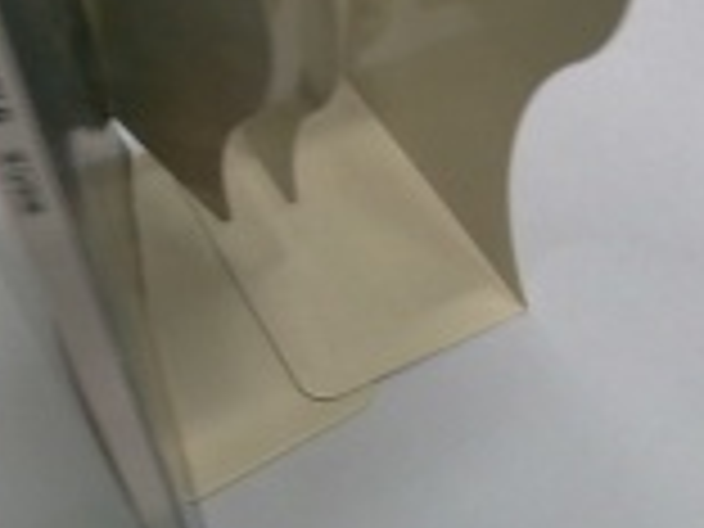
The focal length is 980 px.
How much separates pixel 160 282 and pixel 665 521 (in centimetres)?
18.4

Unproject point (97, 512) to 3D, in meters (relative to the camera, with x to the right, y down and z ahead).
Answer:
(-0.075, 0.073, 0.296)

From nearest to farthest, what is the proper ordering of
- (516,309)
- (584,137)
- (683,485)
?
(683,485), (516,309), (584,137)

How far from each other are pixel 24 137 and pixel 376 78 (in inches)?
11.29

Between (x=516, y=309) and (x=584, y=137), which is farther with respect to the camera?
(x=584, y=137)

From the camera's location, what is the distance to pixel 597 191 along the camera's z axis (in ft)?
1.262

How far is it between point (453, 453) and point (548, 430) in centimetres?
3.2

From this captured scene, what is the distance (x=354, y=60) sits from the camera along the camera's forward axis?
0.404 meters

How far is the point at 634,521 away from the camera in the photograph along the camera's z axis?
0.301 m

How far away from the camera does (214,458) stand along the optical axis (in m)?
0.307

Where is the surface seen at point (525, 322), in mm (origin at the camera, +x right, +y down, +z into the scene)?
(61, 20, 345)

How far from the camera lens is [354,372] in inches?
12.95

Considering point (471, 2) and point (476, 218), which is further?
point (476, 218)

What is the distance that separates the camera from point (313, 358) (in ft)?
1.087

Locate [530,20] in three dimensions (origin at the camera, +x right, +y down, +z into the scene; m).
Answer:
(0.053, -0.072, 0.284)

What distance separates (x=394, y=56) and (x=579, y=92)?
0.098 metres

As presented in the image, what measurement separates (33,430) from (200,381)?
5.3 centimetres

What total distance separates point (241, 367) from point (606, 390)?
0.400 ft

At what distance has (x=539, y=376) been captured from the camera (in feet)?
1.086

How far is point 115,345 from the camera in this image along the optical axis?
0.152 m

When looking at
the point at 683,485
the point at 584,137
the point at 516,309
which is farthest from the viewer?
the point at 584,137

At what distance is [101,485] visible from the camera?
0.301m

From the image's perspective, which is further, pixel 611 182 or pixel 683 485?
pixel 611 182
